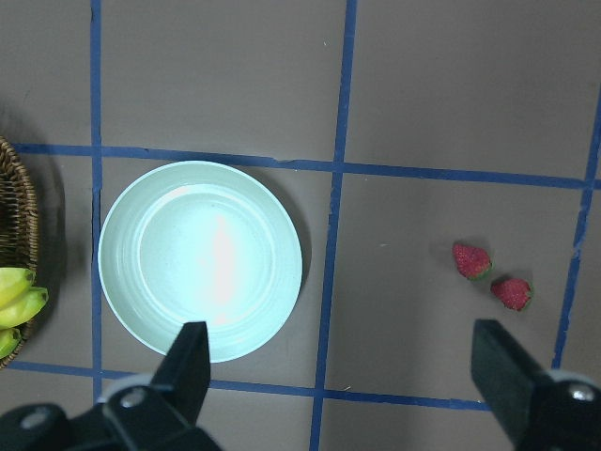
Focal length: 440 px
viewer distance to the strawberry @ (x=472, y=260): 16.0 inches
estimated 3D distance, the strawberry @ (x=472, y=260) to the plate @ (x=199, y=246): 10.3 inches
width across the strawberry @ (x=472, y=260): 1.3 inches
